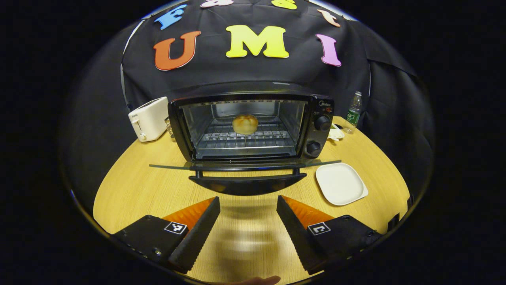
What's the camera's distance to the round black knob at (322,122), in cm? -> Around 20.6 cm.
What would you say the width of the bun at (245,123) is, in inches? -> My estimate is 2.4 in.
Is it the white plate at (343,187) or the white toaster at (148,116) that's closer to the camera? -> The white plate is closest.
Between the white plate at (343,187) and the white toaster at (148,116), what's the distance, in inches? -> ~24.8 in
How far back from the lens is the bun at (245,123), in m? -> Close to 0.301 m.
